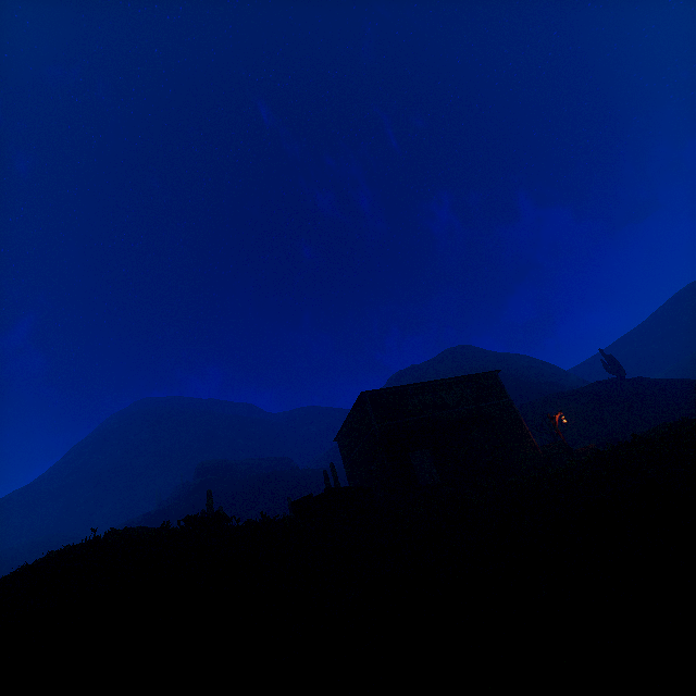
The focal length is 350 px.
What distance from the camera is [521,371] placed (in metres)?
56.8

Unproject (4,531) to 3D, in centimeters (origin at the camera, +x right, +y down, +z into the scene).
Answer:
(-6674, 3564, 6769)

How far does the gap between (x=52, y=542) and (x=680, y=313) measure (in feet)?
429

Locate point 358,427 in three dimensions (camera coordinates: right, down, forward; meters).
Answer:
(0.67, 5.18, 22.53)

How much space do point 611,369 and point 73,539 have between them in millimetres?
82748

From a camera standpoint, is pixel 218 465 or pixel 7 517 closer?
pixel 218 465

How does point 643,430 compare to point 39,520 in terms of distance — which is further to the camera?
point 39,520

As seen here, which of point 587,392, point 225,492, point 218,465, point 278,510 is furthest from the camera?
point 218,465

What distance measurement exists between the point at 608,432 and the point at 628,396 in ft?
17.0

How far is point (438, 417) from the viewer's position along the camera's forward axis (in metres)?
21.2

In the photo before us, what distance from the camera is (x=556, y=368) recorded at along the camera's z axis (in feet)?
205

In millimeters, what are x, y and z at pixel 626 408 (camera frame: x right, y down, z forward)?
(26251, 5680, 32750)

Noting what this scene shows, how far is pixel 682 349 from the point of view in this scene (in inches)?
2960

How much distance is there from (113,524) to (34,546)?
44.6 feet

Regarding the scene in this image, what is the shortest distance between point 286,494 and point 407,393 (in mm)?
31065

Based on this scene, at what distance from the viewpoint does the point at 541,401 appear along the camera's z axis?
38.5 meters

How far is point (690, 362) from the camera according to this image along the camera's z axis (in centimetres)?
5912

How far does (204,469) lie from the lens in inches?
2233

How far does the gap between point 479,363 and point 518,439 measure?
43789 mm

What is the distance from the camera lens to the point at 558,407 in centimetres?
3638

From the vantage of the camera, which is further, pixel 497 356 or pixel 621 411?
pixel 497 356

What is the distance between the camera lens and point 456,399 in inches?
877

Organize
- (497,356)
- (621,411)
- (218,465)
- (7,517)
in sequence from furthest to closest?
1. (7,517)
2. (497,356)
3. (218,465)
4. (621,411)
